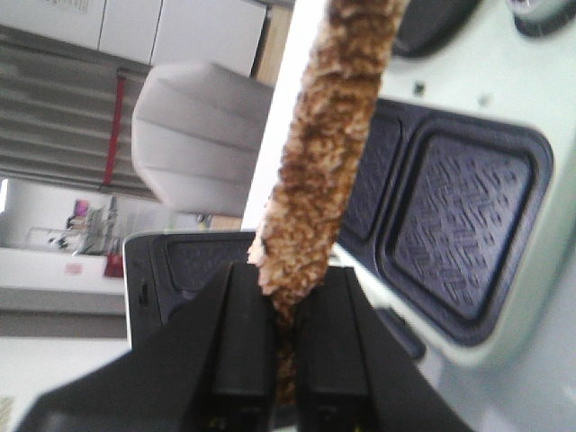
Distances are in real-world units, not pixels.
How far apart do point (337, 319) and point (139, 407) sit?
0.042 metres

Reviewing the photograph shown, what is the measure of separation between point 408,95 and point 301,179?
28.5 centimetres

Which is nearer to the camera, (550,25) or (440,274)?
(550,25)

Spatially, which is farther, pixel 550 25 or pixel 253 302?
pixel 550 25

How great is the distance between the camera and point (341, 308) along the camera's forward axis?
94 mm

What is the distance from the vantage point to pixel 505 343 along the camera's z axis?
26.8 cm

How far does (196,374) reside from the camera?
0.229ft

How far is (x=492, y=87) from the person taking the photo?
0.278m

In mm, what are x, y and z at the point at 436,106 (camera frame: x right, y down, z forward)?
(108, -65, 322)

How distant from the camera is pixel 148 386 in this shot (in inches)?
2.62

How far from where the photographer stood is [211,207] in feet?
4.826

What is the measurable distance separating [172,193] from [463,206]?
4.089 ft

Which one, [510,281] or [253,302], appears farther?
[510,281]

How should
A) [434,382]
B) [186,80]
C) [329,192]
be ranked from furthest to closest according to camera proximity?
[186,80] > [434,382] > [329,192]

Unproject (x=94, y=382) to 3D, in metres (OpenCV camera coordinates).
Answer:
(-0.029, 0.028, 0.067)

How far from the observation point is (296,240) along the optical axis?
9.7 centimetres

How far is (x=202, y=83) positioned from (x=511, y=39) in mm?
1195

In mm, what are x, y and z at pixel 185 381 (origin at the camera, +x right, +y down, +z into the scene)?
(-16, 28, 68)

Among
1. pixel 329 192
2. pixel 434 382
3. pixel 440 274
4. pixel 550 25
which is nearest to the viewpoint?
pixel 329 192

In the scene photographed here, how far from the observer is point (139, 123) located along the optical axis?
1431mm

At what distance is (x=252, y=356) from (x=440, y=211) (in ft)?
0.832

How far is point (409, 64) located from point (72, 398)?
347 mm

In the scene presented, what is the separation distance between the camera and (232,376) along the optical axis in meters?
0.077
